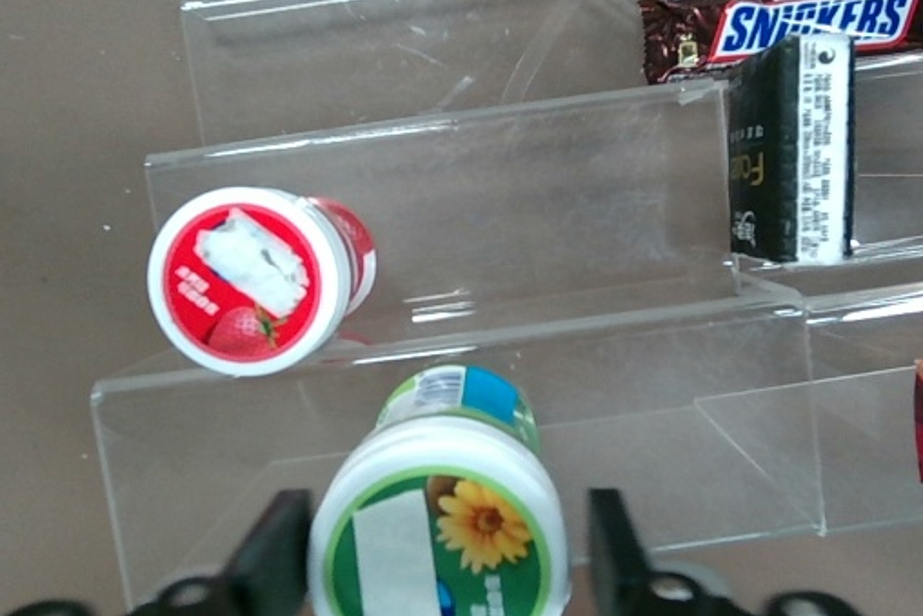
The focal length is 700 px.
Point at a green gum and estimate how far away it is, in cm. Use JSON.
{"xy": [435, 547], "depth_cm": 13.9}
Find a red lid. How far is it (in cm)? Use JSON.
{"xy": [255, 280], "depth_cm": 19.7}
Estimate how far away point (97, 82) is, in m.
0.36
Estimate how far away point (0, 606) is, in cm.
38.3
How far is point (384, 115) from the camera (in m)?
0.36
